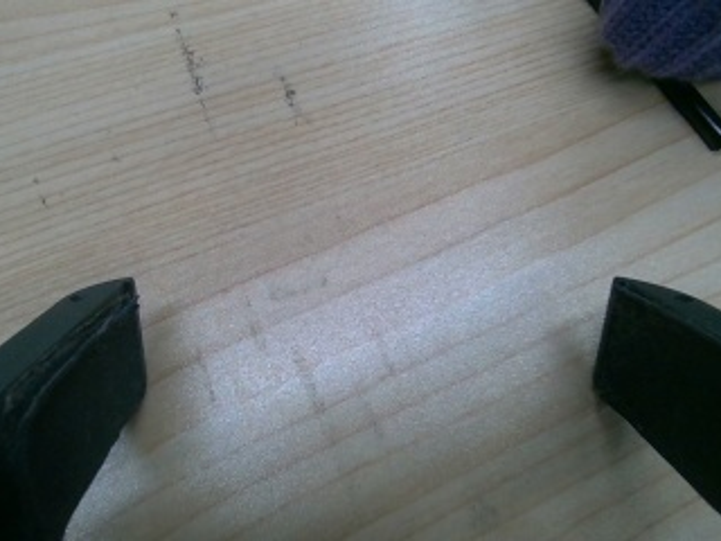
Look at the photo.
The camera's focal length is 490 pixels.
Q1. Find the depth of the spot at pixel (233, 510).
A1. I'd estimate 8.9 centimeters.

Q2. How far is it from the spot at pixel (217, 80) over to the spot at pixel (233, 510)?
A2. Approximately 9.9 centimeters.

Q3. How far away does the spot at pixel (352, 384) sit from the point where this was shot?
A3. The camera is 9.9 centimeters from the spot at pixel (352, 384).

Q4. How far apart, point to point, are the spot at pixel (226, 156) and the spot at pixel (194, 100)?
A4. 1.9 centimeters

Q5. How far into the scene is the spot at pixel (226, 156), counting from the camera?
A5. The camera is 11.3 centimeters from the spot at pixel (226, 156).

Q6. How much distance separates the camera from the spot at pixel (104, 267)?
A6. 10.2 centimeters or so.

